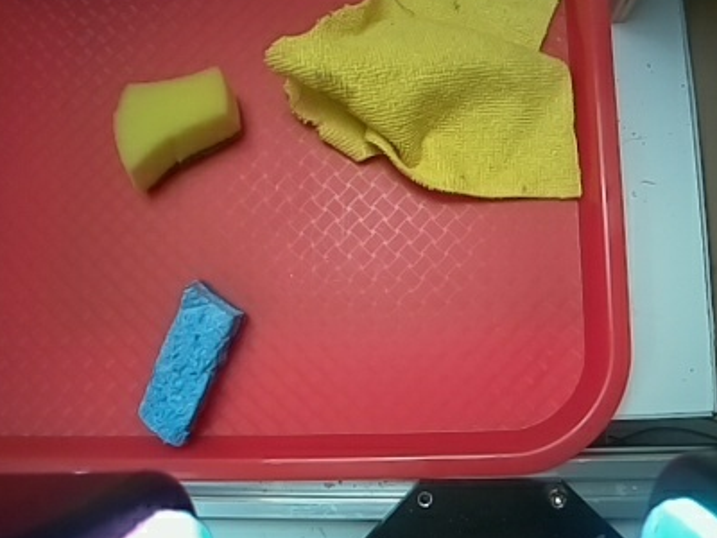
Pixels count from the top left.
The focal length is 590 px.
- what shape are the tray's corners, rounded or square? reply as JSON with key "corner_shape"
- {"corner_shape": "rounded"}
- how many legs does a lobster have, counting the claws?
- A lobster has ten legs, counting its claws.
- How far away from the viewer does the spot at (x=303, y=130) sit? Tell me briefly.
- 11.8 in or so.
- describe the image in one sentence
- A yellow cloth, a yellow sponge and a blue sponge lie on a red textured tray, with parts of the gripper visible along the bottom edge.
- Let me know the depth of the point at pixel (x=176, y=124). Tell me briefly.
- That's 10.9 in.
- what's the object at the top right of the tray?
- It's a crumpled yellow cloth.
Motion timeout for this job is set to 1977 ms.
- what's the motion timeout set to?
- 1977 ms
